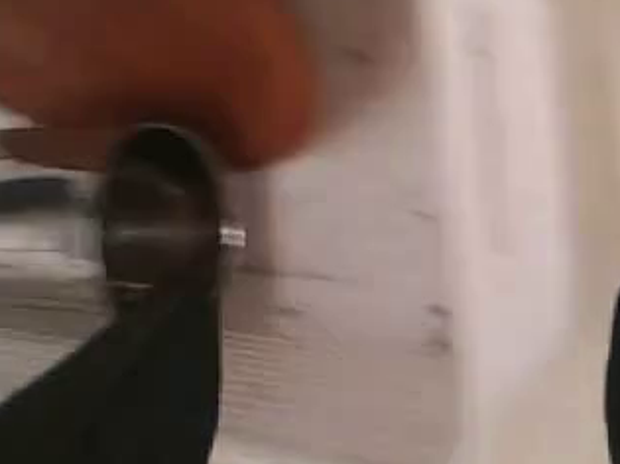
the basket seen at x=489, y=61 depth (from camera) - 274 mm
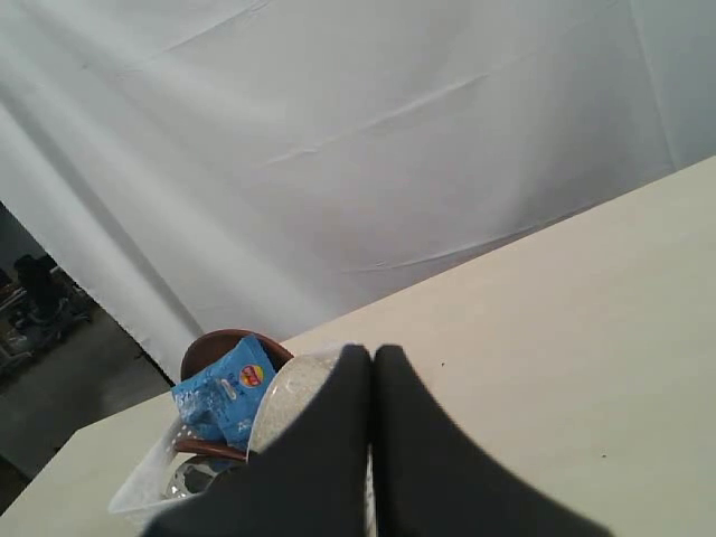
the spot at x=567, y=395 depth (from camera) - 412 mm
